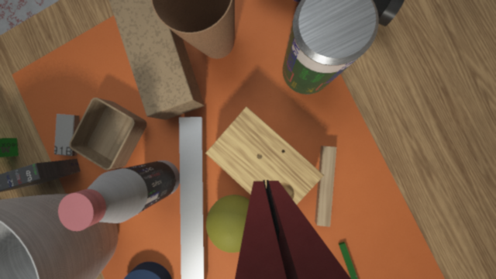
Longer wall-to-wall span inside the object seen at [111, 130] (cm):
7
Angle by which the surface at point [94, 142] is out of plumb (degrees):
90
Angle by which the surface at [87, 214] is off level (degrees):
0
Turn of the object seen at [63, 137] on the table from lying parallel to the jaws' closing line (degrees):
85
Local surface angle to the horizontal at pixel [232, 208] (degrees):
50
